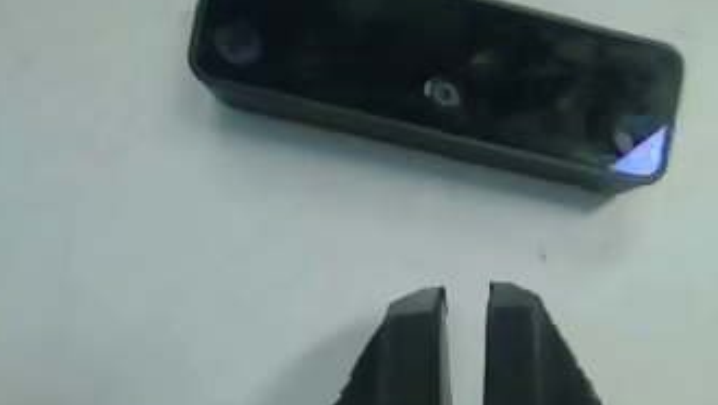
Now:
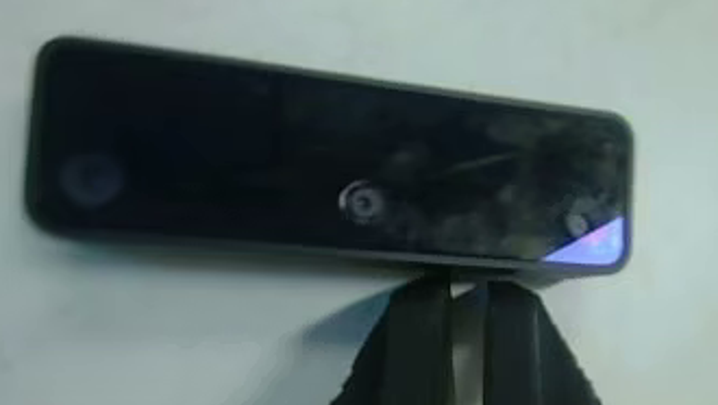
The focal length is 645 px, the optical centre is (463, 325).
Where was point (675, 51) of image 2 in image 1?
out of view
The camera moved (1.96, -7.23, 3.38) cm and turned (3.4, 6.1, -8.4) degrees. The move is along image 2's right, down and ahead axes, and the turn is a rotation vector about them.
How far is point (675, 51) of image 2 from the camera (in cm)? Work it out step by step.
Same point in image 1: out of view, so can't triangulate
Estimated depth ~ 12.5 cm
